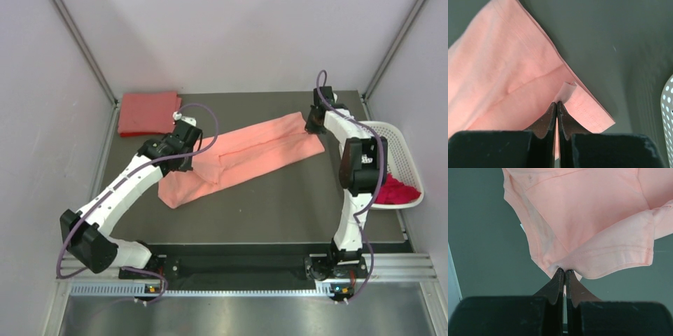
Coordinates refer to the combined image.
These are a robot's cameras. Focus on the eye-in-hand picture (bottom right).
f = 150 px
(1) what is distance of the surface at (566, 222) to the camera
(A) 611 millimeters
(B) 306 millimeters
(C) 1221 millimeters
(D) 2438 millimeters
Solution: B
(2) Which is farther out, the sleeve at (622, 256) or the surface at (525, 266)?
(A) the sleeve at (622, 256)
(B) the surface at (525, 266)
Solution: B
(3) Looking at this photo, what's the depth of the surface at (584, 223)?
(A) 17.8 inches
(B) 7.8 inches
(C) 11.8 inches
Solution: C
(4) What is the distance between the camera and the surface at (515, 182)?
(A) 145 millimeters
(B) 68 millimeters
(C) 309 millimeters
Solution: C
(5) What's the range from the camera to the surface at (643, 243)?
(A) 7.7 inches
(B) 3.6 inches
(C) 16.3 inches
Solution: A
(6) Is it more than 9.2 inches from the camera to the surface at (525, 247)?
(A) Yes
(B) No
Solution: A
